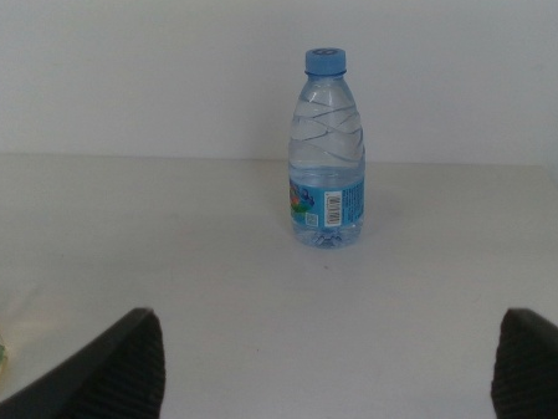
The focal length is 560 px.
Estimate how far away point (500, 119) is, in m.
0.625
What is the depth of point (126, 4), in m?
0.601
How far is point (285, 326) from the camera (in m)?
0.407
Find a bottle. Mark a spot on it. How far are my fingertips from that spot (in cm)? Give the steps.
Where the fingertips would meet: pixel (332, 344), depth ≈ 11.9 cm
Bottle: pixel (324, 144), depth ≈ 45.2 cm
Forward = object depth − fingertip depth = 45.2 − 11.9 = 33.3 cm
Right of the fingertips ≈ 1.3 cm
Down from the fingertips ≈ -7.2 cm
Total distance = √(forward² + right² + down²) = √(33.3² + 1.3² + (-7.2)²) = 34.1 cm
